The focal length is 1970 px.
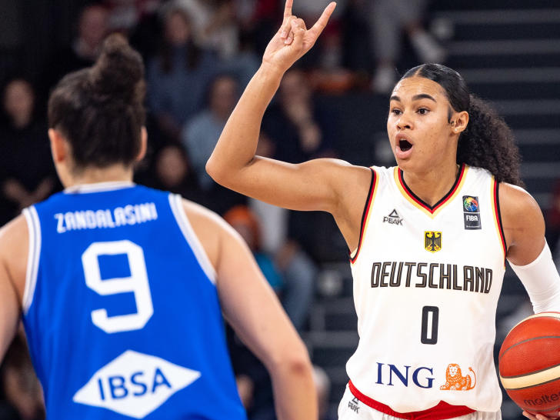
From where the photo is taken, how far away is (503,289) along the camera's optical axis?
18.8m

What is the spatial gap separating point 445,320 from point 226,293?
1.53 m

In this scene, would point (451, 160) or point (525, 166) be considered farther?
point (525, 166)

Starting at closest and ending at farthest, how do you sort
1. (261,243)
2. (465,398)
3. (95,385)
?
(95,385), (465,398), (261,243)

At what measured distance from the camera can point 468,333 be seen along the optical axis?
7.01 m

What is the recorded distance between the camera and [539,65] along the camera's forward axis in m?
21.9

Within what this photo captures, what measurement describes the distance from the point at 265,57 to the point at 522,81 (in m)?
14.9

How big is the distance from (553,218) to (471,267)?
1003 cm

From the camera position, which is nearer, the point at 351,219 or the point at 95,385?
the point at 95,385

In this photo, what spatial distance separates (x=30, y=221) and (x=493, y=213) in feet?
7.35

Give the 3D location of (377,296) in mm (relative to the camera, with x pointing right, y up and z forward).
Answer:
(351, -312, 7121)

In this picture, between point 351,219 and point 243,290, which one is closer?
point 243,290

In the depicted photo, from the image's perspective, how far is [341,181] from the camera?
7.42 m

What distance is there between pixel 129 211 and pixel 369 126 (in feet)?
48.2

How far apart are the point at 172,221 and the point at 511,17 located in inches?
681

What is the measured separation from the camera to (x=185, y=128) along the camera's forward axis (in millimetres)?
18493

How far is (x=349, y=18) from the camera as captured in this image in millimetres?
22067

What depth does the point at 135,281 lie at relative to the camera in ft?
17.9

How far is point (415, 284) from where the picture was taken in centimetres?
703

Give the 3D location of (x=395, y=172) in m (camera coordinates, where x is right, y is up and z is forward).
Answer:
(0.45, 0.14, 7.66)

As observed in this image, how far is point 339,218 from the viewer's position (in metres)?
7.52

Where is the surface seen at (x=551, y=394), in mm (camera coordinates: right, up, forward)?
(973, -659, 7071)

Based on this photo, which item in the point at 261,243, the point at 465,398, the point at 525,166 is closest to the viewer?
the point at 465,398
